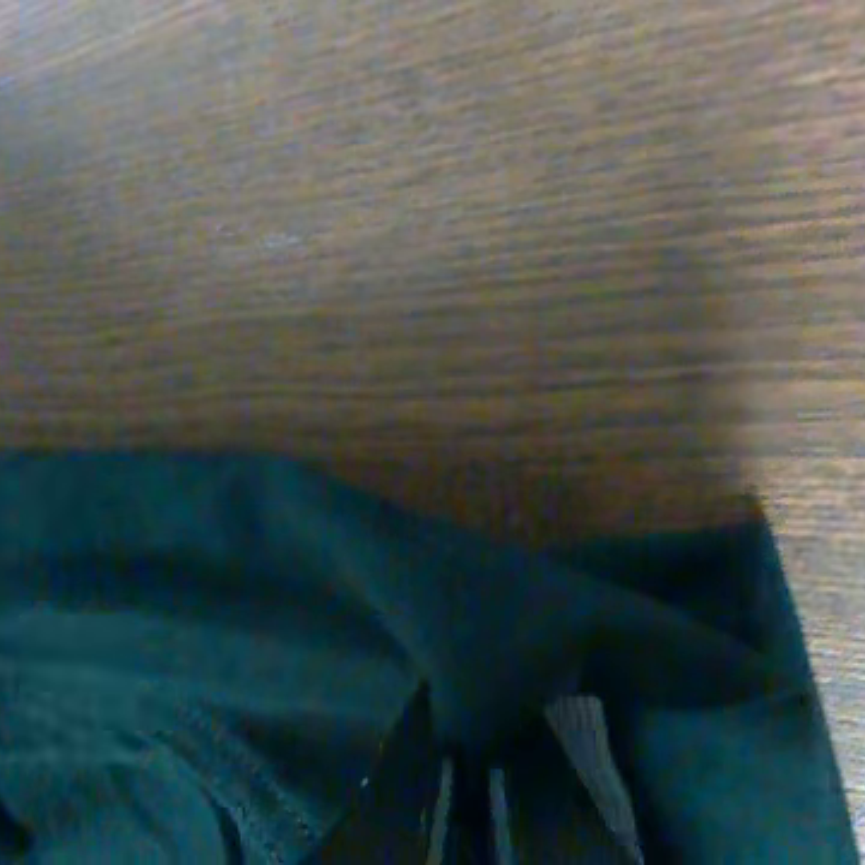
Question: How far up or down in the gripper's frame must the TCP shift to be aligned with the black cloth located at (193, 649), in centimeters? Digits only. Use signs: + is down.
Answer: 5.8

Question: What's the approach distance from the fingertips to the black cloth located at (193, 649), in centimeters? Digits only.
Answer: 7.9

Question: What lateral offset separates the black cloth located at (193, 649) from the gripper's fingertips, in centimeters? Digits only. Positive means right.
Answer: -6.9

